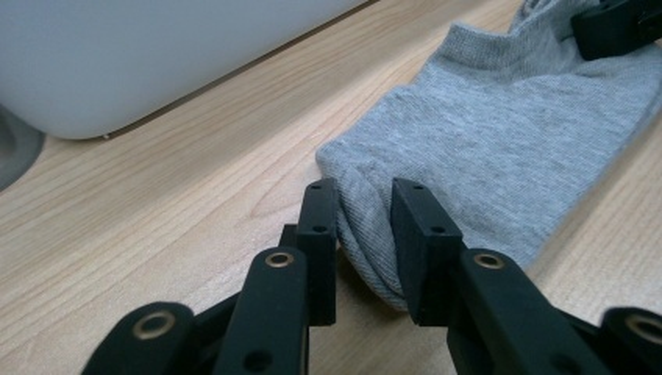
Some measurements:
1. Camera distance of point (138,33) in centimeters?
12.3 cm
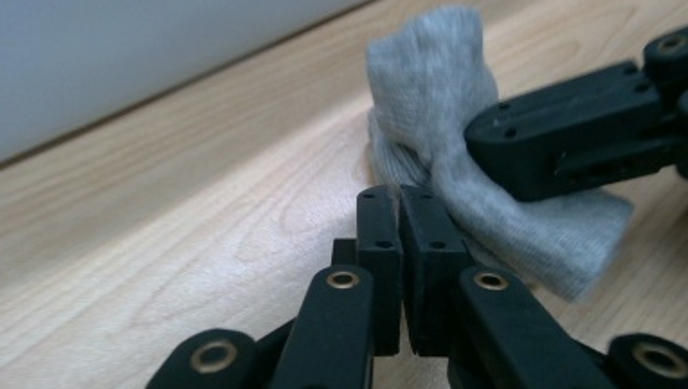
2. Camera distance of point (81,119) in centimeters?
13.2 cm
